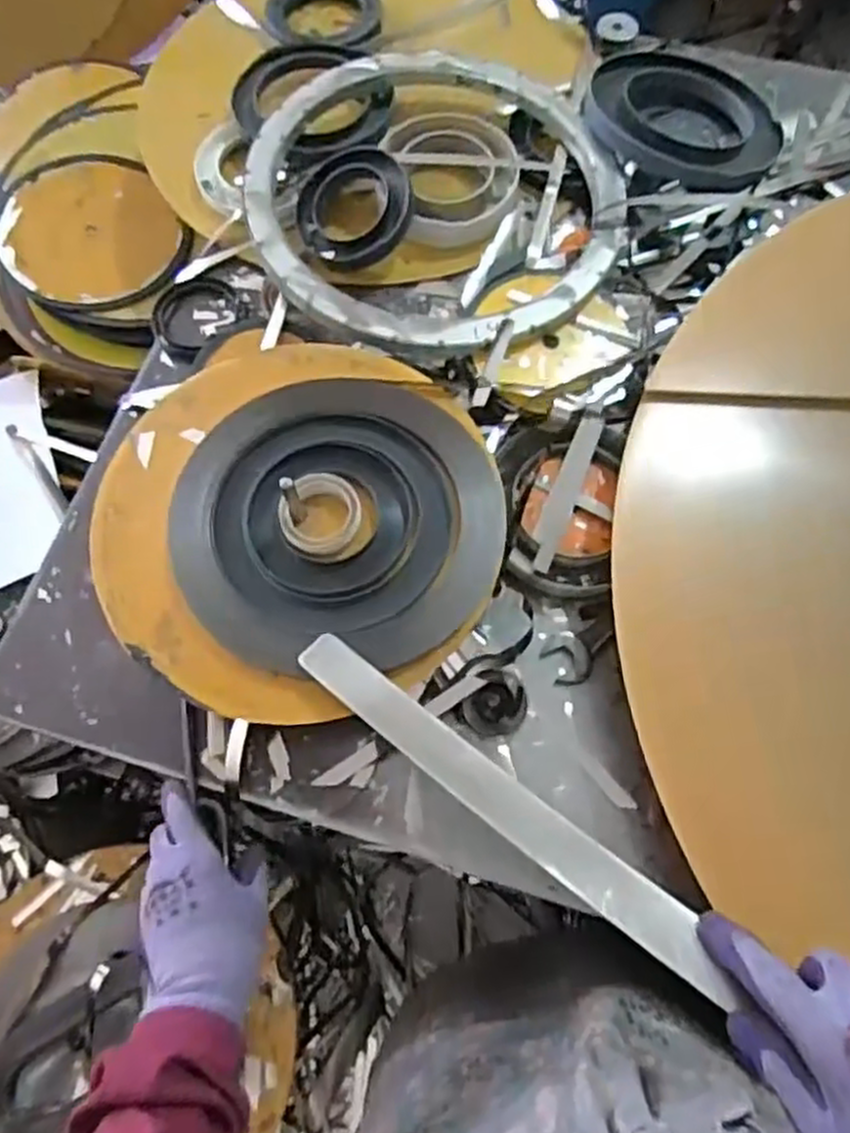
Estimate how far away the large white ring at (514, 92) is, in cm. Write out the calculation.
Edges: (244, 205), (627, 205)
True size ≈ 34.5 cm
Size in the image = 627 - 244 = 383 px
Focal length ≈ 780 px
Depth = focal length · true size / size in the image = 780 · 34.5 / 383 = 70.3 cm
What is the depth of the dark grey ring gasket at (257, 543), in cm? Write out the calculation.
Edges: (167, 528), (506, 528)
True size ≈ 24.4 cm
Size in the image = 506 - 167 = 339 px
Depth = focal length · true size / size in the image = 780 · 24.4 / 339 = 56.1 cm
